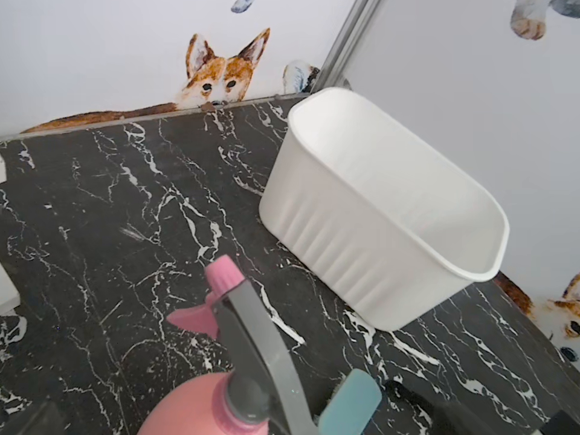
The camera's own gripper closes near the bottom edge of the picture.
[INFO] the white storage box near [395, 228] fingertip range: 0.30 m.
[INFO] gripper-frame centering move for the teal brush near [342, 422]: Right by 0.08 m, down by 0.23 m.
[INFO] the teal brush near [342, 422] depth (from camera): 0.35 m.
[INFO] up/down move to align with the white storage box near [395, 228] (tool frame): Down by 0.10 m.
